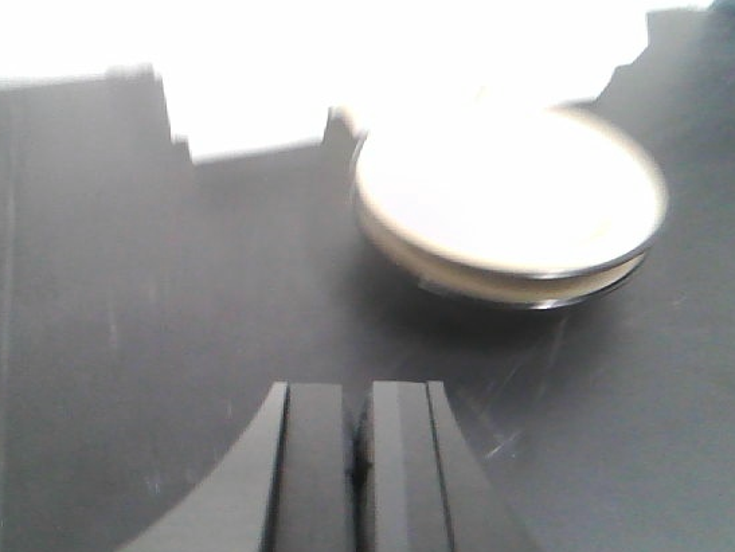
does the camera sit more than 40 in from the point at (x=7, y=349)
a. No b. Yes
a
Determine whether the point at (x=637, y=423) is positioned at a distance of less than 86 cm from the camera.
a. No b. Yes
b
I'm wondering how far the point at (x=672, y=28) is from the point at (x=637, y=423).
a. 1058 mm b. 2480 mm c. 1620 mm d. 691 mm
d
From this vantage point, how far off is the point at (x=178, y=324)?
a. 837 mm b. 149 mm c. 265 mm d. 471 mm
d
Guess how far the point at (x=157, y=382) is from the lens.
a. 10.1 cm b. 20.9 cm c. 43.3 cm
c
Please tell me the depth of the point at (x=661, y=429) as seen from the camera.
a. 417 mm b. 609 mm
a
